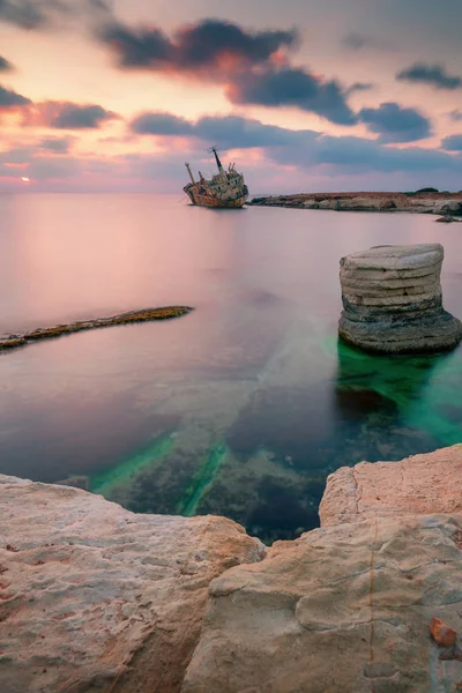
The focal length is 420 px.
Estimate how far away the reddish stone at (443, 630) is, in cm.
364.1
